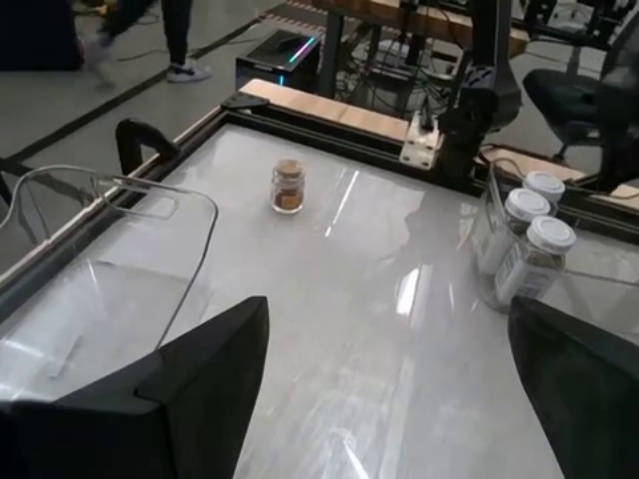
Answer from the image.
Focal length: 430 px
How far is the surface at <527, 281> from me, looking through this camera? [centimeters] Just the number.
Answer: 42
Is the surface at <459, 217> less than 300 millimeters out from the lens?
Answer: No.
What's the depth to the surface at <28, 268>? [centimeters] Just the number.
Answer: 43
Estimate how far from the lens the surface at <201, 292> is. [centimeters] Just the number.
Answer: 45
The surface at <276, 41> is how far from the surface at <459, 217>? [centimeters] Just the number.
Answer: 167
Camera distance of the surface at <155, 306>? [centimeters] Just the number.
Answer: 43
